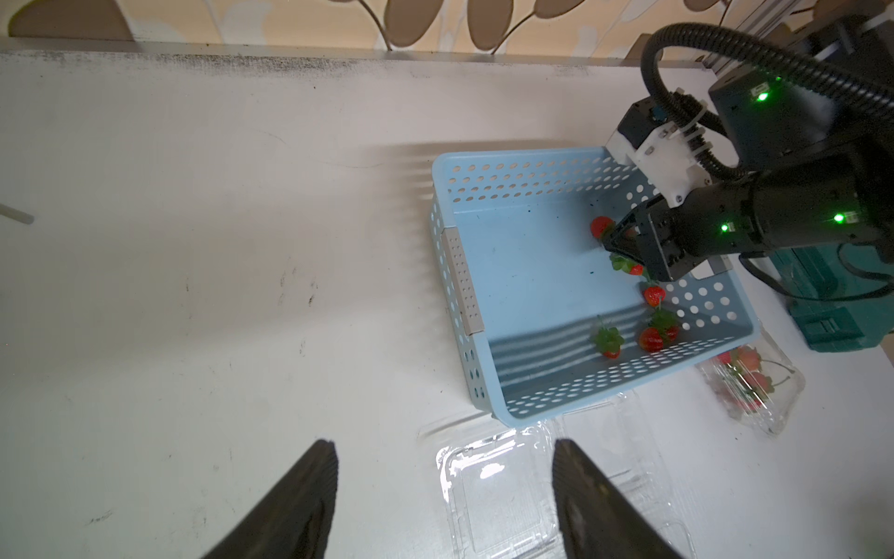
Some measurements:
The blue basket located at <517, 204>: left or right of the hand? right
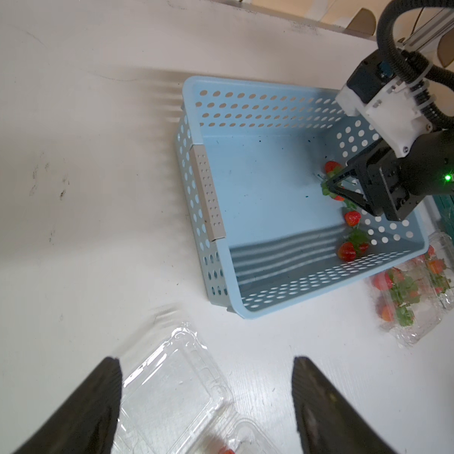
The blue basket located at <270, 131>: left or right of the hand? right
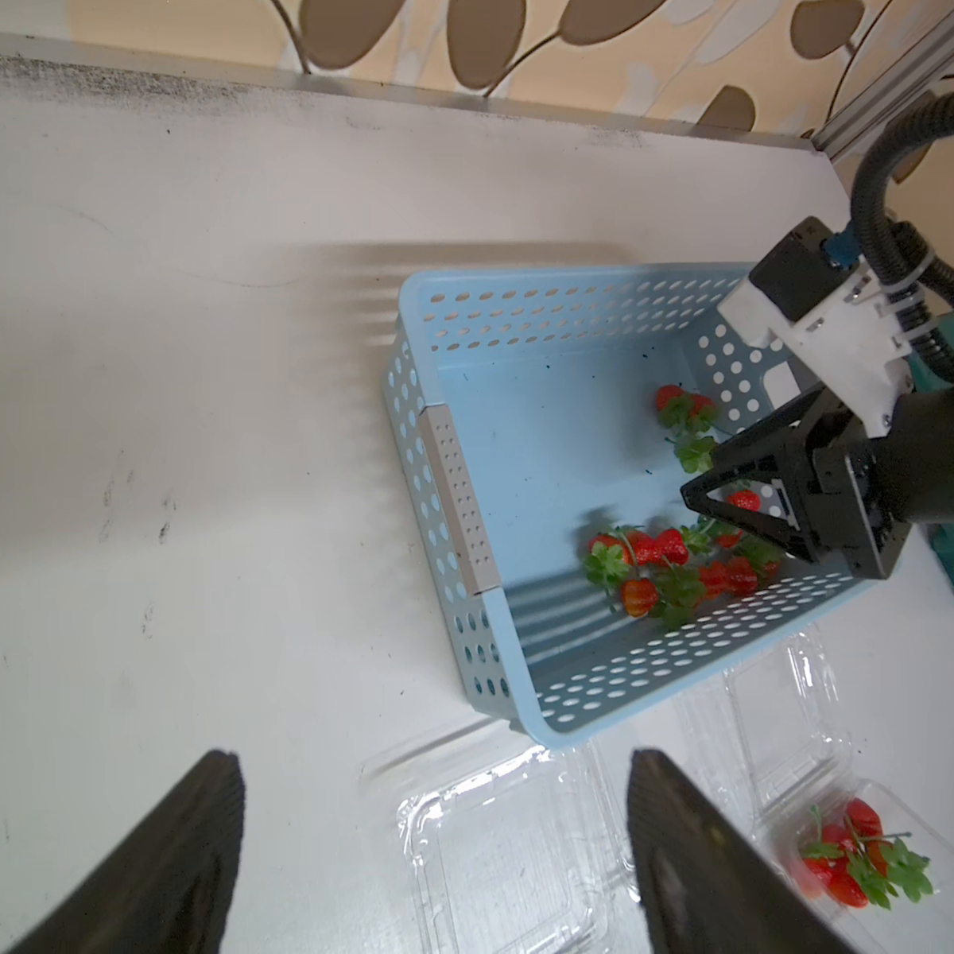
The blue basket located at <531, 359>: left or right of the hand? right
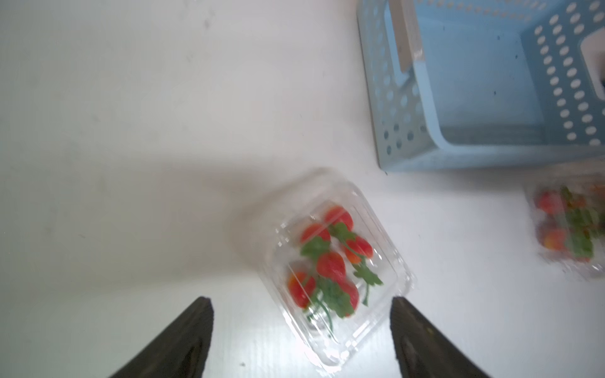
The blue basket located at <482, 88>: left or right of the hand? right
